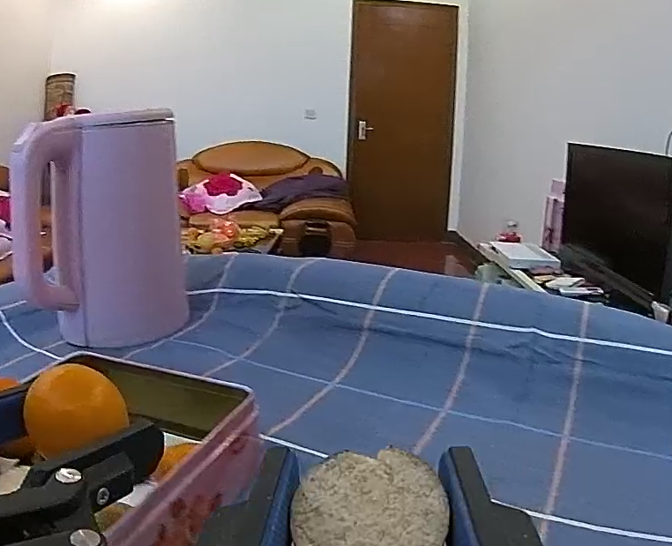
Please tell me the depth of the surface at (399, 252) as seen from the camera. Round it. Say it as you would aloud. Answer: one hundred sixty-one inches
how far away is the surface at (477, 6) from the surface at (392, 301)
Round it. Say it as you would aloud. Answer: one hundred sixty-four inches
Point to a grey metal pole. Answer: not in this picture
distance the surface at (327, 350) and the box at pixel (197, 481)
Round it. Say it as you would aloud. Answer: nine inches
